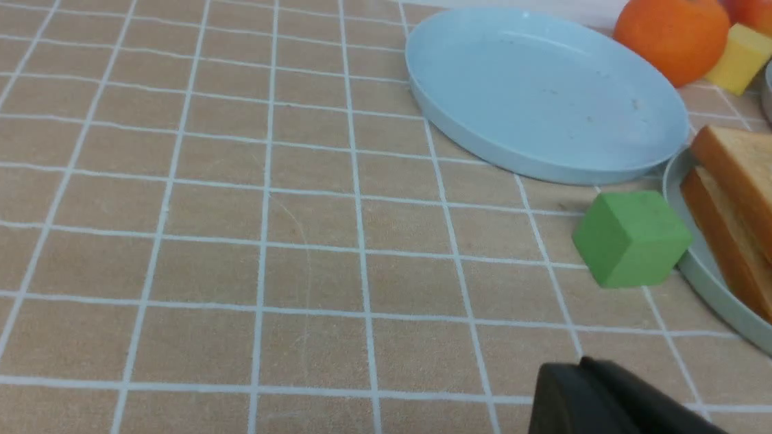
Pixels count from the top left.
farther target (the green cube @ <631, 236>, the toast @ <727, 206>):
toast
object width the green cube @ <631, 236> (inches):
1.9
3D dist the green cube @ <631, 236> to the toast @ <727, 206> (inches):
3.5
